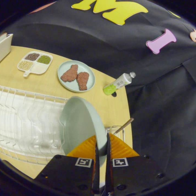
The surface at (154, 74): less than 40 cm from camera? no
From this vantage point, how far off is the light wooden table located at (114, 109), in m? 0.523
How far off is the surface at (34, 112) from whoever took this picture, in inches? 10.2
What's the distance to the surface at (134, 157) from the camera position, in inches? 2.4
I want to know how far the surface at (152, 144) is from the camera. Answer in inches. 25.1
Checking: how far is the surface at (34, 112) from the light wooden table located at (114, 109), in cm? 43.0
